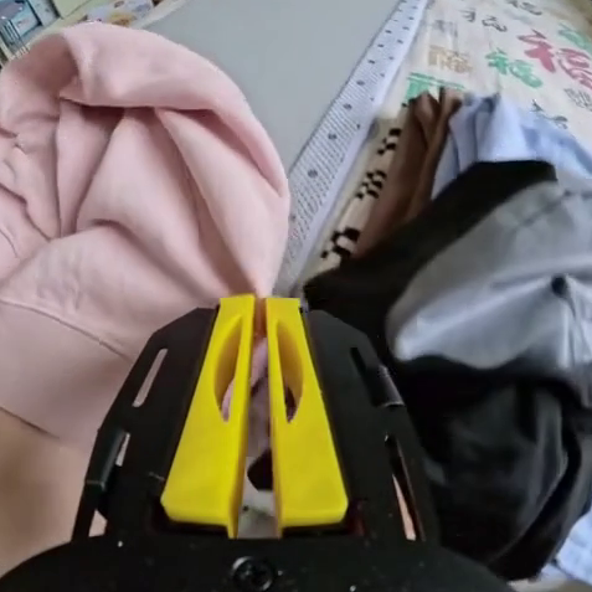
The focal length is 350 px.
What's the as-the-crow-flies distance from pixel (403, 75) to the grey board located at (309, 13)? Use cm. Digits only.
40.6
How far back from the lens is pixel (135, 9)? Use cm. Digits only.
219.7
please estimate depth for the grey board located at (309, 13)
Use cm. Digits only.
82.1
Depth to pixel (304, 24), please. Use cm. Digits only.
78.4
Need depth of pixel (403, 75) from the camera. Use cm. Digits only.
67.3
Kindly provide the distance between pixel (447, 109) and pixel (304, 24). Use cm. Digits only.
57.9
